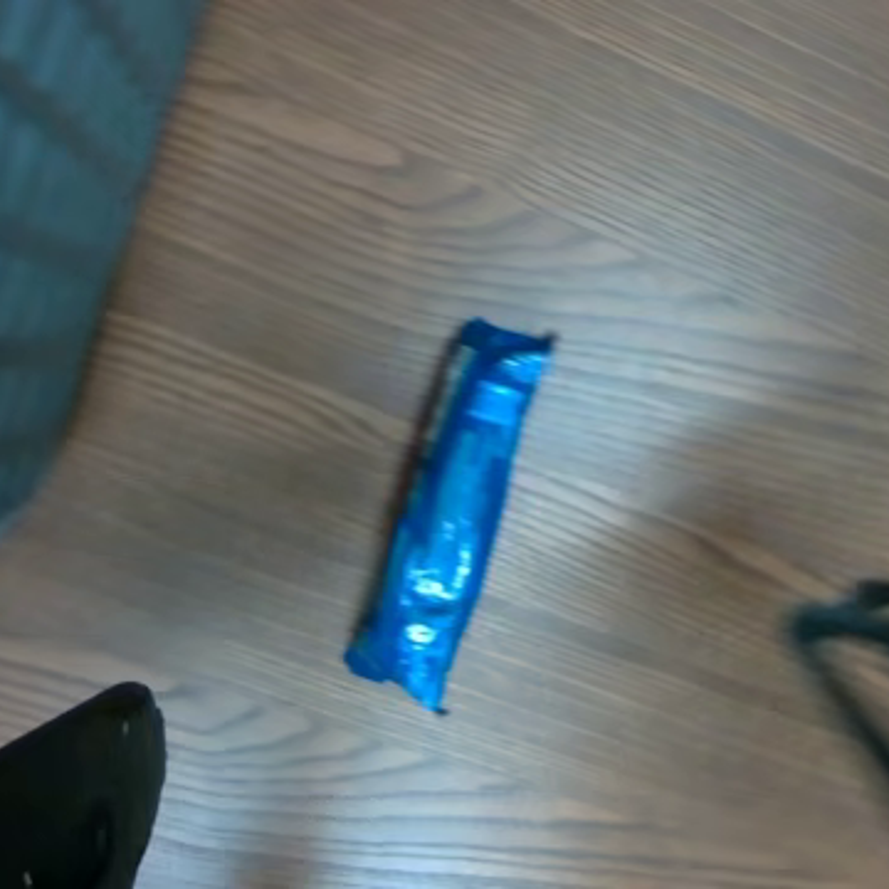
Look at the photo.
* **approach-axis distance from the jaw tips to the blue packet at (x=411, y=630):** 22.7 cm.
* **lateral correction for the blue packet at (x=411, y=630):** Left.
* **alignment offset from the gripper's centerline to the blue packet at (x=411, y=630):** Left: 6.2 cm; down: 17.0 cm.
